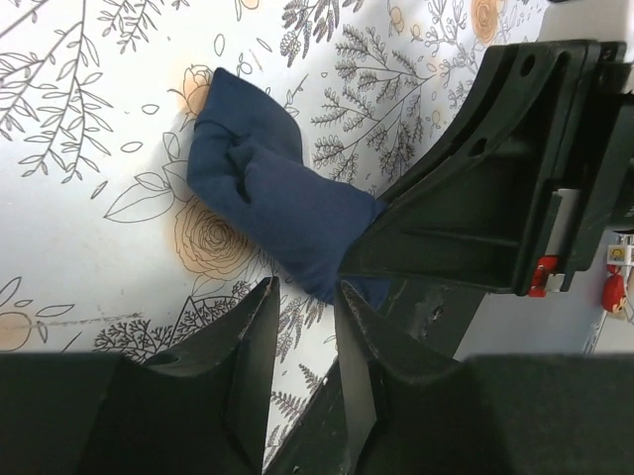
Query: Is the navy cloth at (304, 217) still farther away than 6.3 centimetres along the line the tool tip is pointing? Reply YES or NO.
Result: NO
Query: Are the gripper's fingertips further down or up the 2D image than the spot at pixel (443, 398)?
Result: up
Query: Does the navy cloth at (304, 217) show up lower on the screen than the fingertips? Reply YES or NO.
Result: NO
